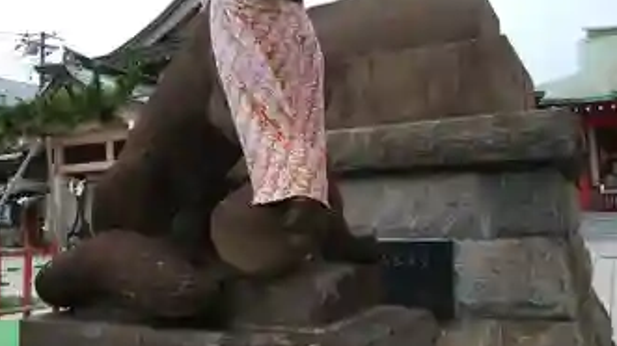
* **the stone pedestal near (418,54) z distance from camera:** 4061 millimetres
